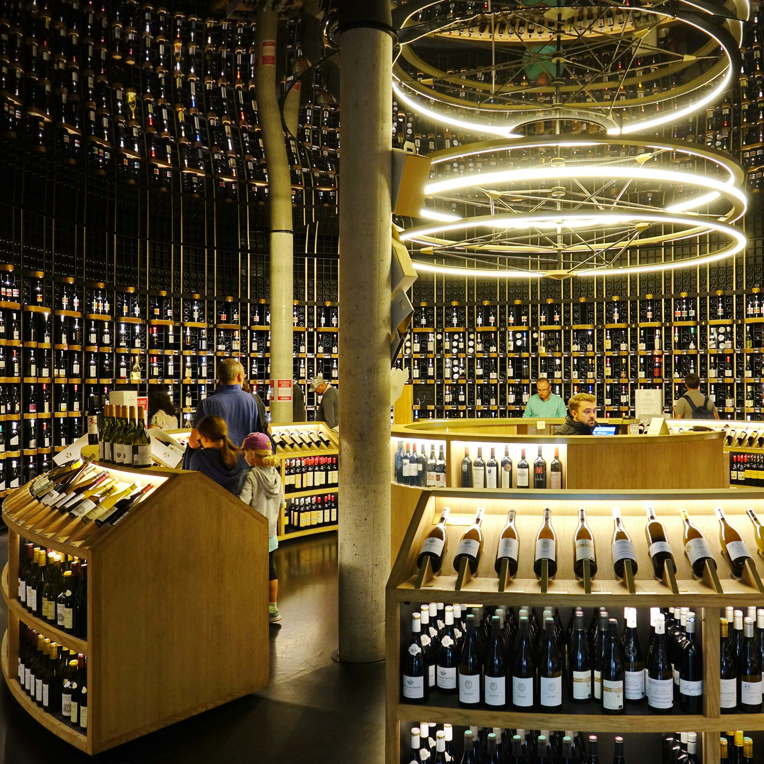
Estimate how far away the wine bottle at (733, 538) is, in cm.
247.9
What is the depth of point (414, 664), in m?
2.484
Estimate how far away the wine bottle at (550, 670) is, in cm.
245.7
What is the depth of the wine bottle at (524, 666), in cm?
242.0
